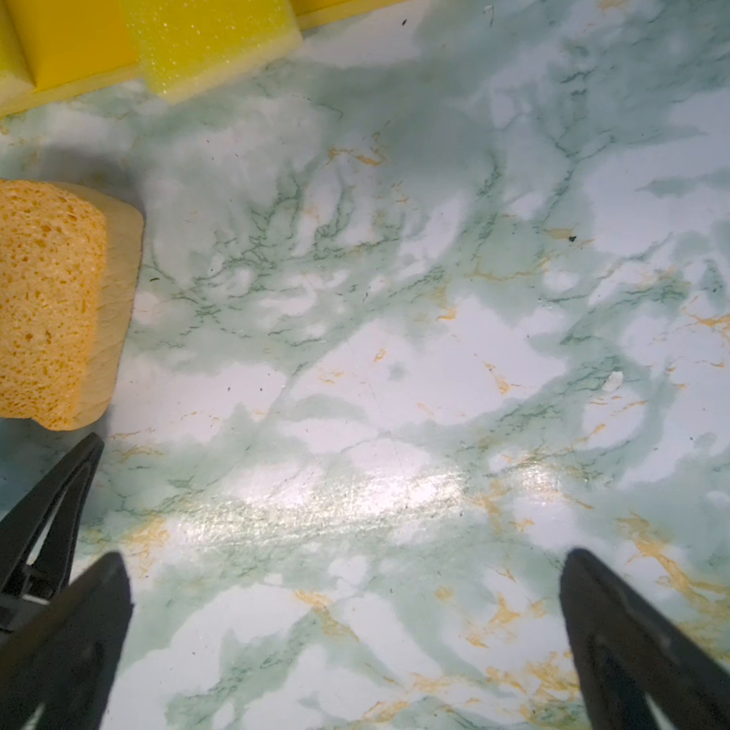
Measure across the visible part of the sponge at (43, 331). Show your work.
Physical size: about 11.2 cm
Edge pixels: (31, 418), (65, 183)
Apparent size = sqrt((65 - 31)^2 + (418 - 183)^2) = 237 px
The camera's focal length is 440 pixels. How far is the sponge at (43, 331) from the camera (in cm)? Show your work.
Distance from the camera = focal length * physical size / apparent size = 440 * 11.2 / 237 = 20.8 cm
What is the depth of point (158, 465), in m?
0.249
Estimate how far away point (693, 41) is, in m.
0.198
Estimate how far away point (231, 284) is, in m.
0.233
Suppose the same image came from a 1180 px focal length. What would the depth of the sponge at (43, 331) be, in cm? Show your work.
Distance from the camera = focal length * physical size / apparent size = 1180 * 11.2 / 237 = 55.8 cm
